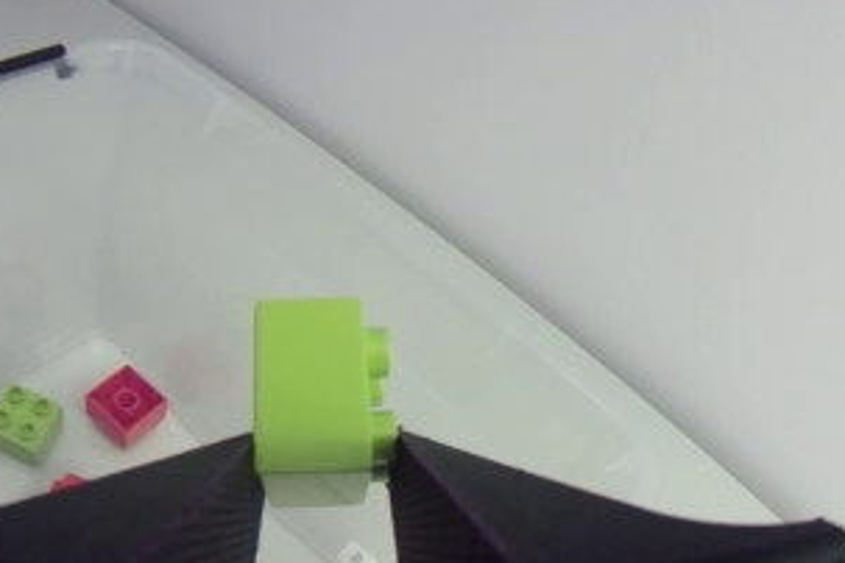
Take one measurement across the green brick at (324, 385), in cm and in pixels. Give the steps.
Real span: about 2.9 cm
Endpoints: (324, 299), (324, 472)
Span in the image = 472 - 299 = 173 px
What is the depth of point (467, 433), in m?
0.22
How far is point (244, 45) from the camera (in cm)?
60.1
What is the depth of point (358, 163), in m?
0.57
